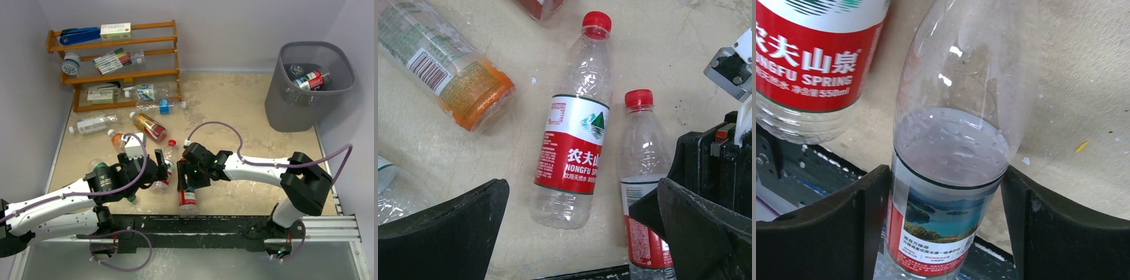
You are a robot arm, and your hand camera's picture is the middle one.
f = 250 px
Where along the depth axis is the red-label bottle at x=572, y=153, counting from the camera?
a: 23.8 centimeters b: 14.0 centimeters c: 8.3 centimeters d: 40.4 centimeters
a
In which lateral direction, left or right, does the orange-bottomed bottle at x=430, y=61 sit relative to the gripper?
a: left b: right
a
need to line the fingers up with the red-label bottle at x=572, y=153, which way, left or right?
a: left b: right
a
